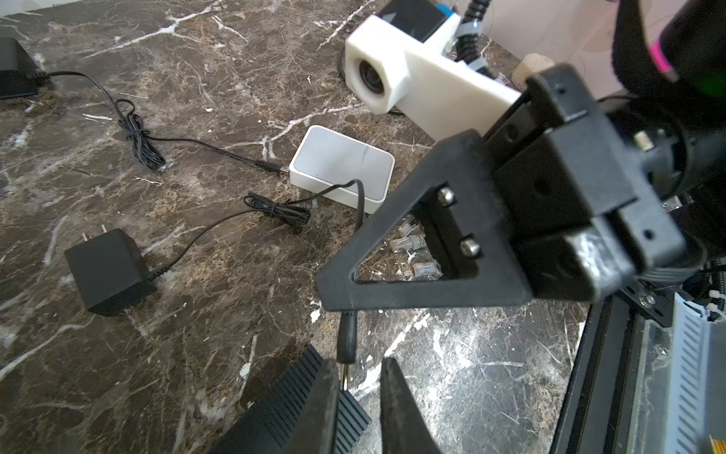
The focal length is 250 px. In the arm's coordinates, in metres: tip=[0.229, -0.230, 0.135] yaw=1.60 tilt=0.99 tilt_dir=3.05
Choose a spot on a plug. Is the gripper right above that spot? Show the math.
Plug: at (347, 333)
Going straight down, the gripper lands at: (326, 376)
Gap right in the image ≈ -0.001 m
Gap up in the image ≈ 0.016 m
Image right, in the arm's axes = (cos(yaw), sin(yaw)) = (cos(1.60), sin(1.60)) = (-0.029, 1.000)
Image up, in the arm's axes = (-sin(yaw), cos(yaw)) = (-1.000, -0.029)
Move = gap right * image right + gap up * image up = -0.001 * (-0.029, 1.000) + 0.016 * (-1.000, -0.029) = (-0.016, -0.001) m
Target = tip + move = (0.229, -0.230) + (-0.016, -0.001) = (0.213, -0.231) m
Distance to move = sqrt((-0.016)^2 + (-0.001)^2) = 0.016 m
Lined up (within 0.02 m)? 0.016 < 0.02, so yes
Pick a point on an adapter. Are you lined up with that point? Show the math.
Adapter: at (108, 271)
Going straight down, the gripper lands at: (326, 376)
Gap right in the image ≈ -0.163 m
Gap up in the image ≈ 0.063 m
Image right, in the arm's axes = (cos(yaw), sin(yaw)) = (cos(1.60), sin(1.60)) = (-0.029, 1.000)
Image up, in the arm's axes = (-sin(yaw), cos(yaw)) = (-1.000, -0.029)
Move = gap right * image right + gap up * image up = -0.163 * (-0.029, 1.000) + 0.063 * (-1.000, -0.029) = (-0.058, -0.165) m
Target = tip + move = (0.229, -0.230) + (-0.058, -0.165) = (0.171, -0.395) m
Distance to move = sqrt((-0.058)^2 + (-0.165)^2) = 0.175 m
Lined up (within 0.02 m)? 0.175 >= 0.02, so no
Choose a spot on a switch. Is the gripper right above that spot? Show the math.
Switch: at (283, 408)
Going straight down, the gripper lands at: (326, 376)
Gap right in the image ≈ -0.030 m
Gap up in the image ≈ -0.017 m
Image right, in the arm's axes = (cos(yaw), sin(yaw)) = (cos(1.60), sin(1.60)) = (-0.029, 1.000)
Image up, in the arm's axes = (-sin(yaw), cos(yaw)) = (-1.000, -0.029)
Move = gap right * image right + gap up * image up = -0.030 * (-0.029, 1.000) + (-0.017) * (-1.000, -0.029) = (0.018, -0.030) m
Target = tip + move = (0.229, -0.230) + (0.018, -0.030) = (0.247, -0.260) m
Distance to move = sqrt(0.018^2 + (-0.030)^2) = 0.035 m
Lined up (within 0.02 m)? 0.035 >= 0.02, so no
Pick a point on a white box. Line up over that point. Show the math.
White box: at (341, 164)
Going straight down, the gripper lands at: (326, 376)
Gap right in the image ≈ 0.003 m
Gap up in the image ≈ 0.186 m
Image right, in the arm's axes = (cos(yaw), sin(yaw)) = (cos(1.60), sin(1.60)) = (-0.029, 1.000)
Image up, in the arm's axes = (-sin(yaw), cos(yaw)) = (-1.000, -0.029)
Move = gap right * image right + gap up * image up = 0.003 * (-0.029, 1.000) + 0.186 * (-1.000, -0.029) = (-0.186, -0.002) m
Target = tip + move = (0.229, -0.230) + (-0.186, -0.002) = (0.043, -0.232) m
Distance to move = sqrt((-0.186)^2 + (-0.002)^2) = 0.186 m
Already lined up (within 0.02 m)? 0.186 >= 0.02, so no
